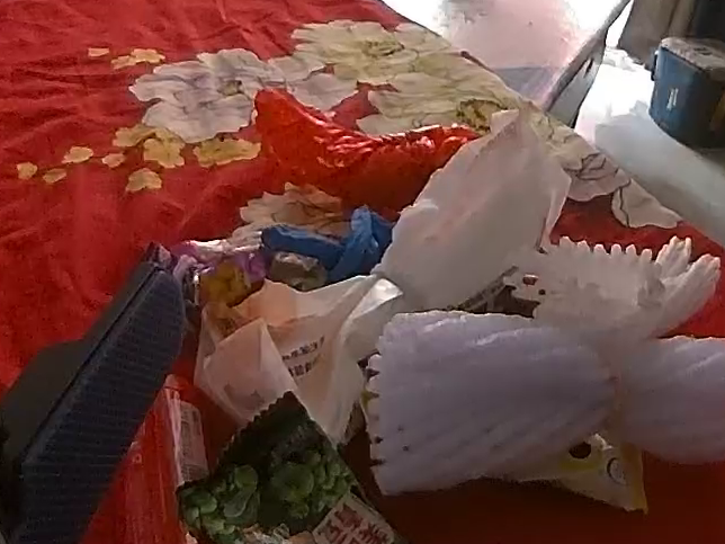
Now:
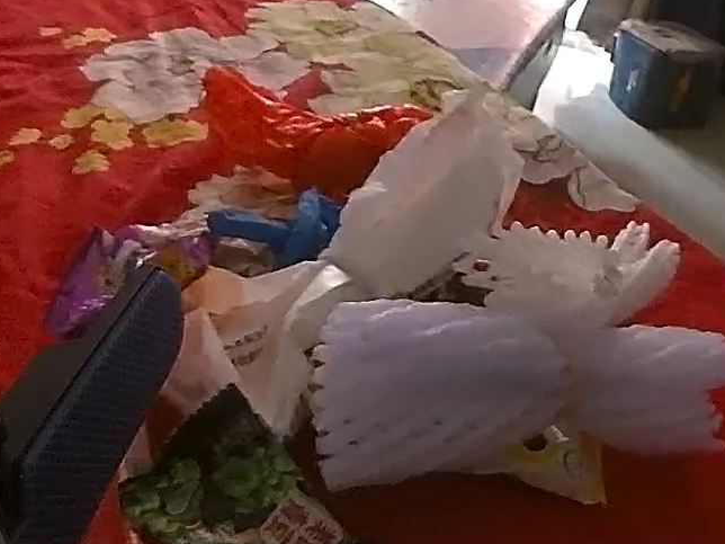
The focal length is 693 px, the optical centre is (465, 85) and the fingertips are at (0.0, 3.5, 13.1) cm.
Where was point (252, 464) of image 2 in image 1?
[308, 470]
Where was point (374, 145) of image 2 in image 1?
[423, 164]
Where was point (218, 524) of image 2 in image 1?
[274, 527]
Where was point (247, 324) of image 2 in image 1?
[304, 336]
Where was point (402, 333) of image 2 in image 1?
[454, 345]
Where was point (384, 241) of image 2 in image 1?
[435, 257]
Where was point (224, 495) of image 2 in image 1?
[280, 500]
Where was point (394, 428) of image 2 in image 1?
[445, 436]
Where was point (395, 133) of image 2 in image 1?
[444, 152]
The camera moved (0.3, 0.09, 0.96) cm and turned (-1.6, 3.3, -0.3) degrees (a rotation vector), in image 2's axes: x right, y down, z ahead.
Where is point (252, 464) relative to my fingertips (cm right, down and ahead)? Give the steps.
Match in image 1: (308, 470)
Lens distortion: too large to triangulate
Estimated depth ≈ 17.0 cm
Right of the camera ≈ -6.1 cm
Down from the camera ≈ 10.8 cm
Offset = (right, down, depth) − fingertips = (-6.1, 10.8, 17.0) − (0.0, 3.5, 13.1) = (-6.1, 7.3, 3.9) cm
Would closing now pinch that exact spot? no
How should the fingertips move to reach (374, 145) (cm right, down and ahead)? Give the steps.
Match in image 1: (423, 164)
Lens distortion: small
Without the rotation = (423, 164) rotated by (1.6, -3.3, 0.3) degrees = (383, 144)
Disparity in x = 383 − 374 = 9 px, too small to triangulate
Estimated depth ≈ 34.9 cm
Right of the camera = (x − centre x) × depth ÷ focal length = (374 − 465) × 34.9 ÷ 693 = -4.6 cm
Down from the camera = (y − centre y) × depth ÷ focal length = (145 − 85) × 34.9 ÷ 693 = 3.0 cm
Offset = (right, down, depth) − fingertips = (-4.6, 3.0, 34.9) − (0.0, 3.5, 13.1) = (-4.6, -0.5, 21.8) cm
Would closing now pinch that exact spot? no
